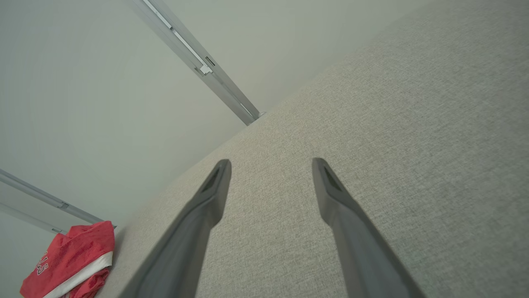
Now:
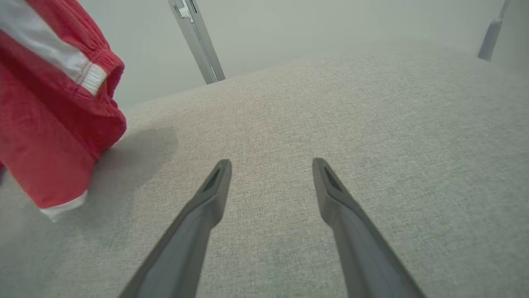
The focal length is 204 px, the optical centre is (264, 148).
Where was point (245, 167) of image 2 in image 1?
[307, 223]
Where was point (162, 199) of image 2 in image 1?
[238, 274]
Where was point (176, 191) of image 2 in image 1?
[248, 263]
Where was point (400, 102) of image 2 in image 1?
[462, 95]
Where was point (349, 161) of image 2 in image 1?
[425, 194]
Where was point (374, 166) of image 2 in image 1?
[459, 194]
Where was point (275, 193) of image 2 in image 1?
hidden
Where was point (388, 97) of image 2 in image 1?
[444, 92]
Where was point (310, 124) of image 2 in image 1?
[362, 154]
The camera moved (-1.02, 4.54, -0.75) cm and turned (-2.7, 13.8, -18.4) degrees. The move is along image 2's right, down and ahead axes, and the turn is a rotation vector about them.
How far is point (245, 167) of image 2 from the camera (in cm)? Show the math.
Same point in image 1: (307, 223)
Lens distortion: small
Without the rotation = (307, 223) rotated by (2.7, -13.8, 18.4) degrees = (234, 214)
Parallax in y = 214 - 167 = 47 px
Pixels from centre = 214 - 148 = 66 px
Depth = (focal length * move down - pixels from centre * move ahead) / parallax = (204 * 4.54 - 66 * (-0.75)) / 47 = (926.16 - (-49.5)) / 47 = 975.66 / 47 = 20.8 cm
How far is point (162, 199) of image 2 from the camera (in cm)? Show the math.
Same point in image 1: (238, 274)
Lens distortion: small
Without the rotation = (238, 274) rotated by (2.7, -13.8, 18.4) degrees = (147, 248)
Parallax in y = 248 - 199 = 49 px
Pixels from centre = 248 - 148 = 100 px
Depth = (focal length * move down - pixels from centre * move ahead) / parallax = (204 * 4.54 - 100 * (-0.75)) / 49 = (926.16 - (-75)) / 49 = 1001.16 / 49 = 20.4 cm
